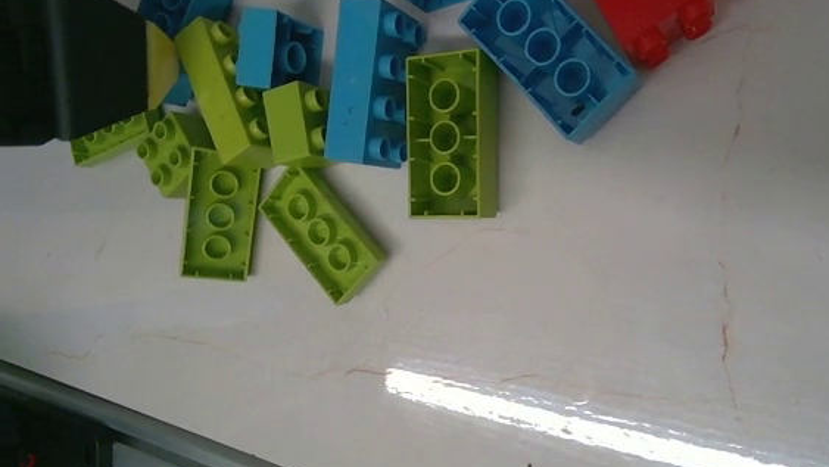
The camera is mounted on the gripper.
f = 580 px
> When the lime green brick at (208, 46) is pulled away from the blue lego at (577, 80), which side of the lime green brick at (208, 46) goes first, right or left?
Left.
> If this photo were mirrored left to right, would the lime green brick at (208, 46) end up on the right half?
Yes.
